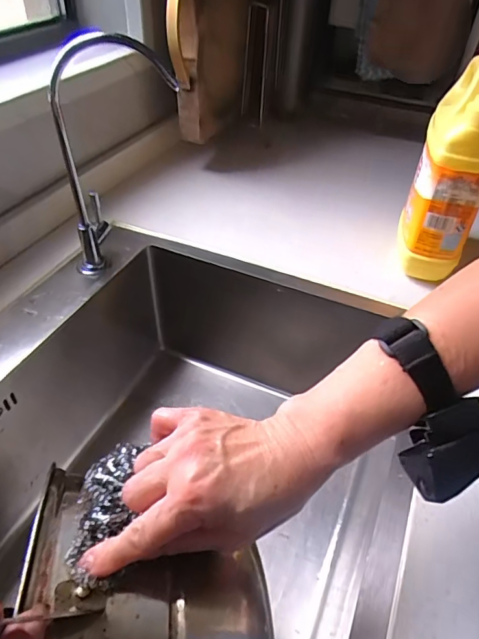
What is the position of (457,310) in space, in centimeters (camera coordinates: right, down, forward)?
(13.1, -0.6, 28.2)

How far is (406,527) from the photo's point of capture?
1.151ft

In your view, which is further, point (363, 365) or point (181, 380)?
point (181, 380)

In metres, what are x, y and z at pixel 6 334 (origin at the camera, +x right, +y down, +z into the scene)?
(-0.244, 0.015, 0.491)

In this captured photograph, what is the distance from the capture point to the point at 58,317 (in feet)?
1.692

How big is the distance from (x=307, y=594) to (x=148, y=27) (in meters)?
0.759

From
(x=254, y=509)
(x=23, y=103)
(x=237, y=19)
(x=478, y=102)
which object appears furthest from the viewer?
(x=237, y=19)

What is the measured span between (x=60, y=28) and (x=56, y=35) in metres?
0.018

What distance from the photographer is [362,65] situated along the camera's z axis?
0.907 meters

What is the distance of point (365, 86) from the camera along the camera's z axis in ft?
3.045

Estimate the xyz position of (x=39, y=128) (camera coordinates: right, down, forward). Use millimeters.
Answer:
(-249, -239, 585)

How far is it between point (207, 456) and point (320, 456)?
0.063 m

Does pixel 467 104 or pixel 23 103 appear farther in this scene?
pixel 23 103

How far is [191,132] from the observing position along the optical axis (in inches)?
29.18

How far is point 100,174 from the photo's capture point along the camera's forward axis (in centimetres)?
80.5

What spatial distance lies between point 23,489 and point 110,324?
0.270 metres

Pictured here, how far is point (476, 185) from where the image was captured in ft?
1.626

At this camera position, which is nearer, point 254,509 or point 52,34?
point 254,509

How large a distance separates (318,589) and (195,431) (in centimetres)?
33.2

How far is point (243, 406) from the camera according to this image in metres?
0.676

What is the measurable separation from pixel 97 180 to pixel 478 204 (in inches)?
23.60

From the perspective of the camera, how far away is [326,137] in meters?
1.011

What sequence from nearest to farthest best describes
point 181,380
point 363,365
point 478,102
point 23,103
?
point 363,365, point 478,102, point 23,103, point 181,380
